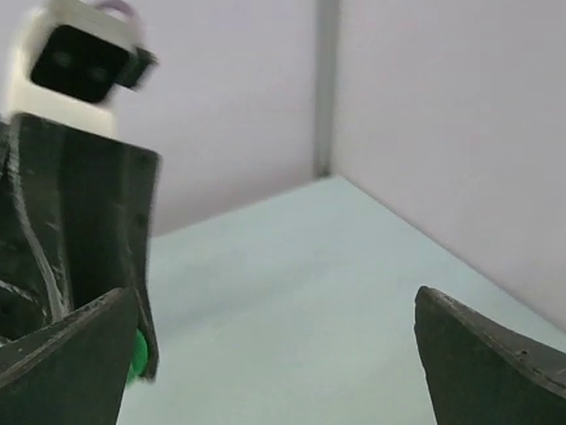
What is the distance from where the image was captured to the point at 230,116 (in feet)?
2.975

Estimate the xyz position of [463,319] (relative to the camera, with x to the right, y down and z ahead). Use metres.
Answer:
(0.040, 0.024, 0.113)

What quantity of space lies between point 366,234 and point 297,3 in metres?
0.407

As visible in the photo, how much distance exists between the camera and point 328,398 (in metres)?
0.604

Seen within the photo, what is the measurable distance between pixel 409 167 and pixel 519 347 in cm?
79.0

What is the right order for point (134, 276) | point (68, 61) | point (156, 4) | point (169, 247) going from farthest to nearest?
point (169, 247) > point (156, 4) > point (68, 61) > point (134, 276)

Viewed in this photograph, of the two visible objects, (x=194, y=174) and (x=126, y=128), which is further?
(x=194, y=174)

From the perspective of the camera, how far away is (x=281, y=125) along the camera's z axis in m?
0.974

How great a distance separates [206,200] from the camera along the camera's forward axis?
96.2 cm

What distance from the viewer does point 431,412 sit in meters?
0.585

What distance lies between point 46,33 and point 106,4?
0.531 metres

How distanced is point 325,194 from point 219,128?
0.786 ft

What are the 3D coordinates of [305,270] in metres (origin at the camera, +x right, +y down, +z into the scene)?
(0.035, 0.093, 0.801)

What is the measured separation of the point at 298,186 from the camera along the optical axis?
1069mm

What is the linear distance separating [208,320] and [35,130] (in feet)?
1.691

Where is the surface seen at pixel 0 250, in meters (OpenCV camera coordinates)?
(-0.128, 0.017, 0.227)

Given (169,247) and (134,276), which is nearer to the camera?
(134,276)

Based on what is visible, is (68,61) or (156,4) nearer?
(68,61)

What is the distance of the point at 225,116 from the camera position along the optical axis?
90.0cm

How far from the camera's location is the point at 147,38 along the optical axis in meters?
0.768

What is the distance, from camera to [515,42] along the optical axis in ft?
2.080

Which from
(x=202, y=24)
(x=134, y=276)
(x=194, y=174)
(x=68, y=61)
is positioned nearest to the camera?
(x=134, y=276)

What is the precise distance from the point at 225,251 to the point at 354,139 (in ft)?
1.076
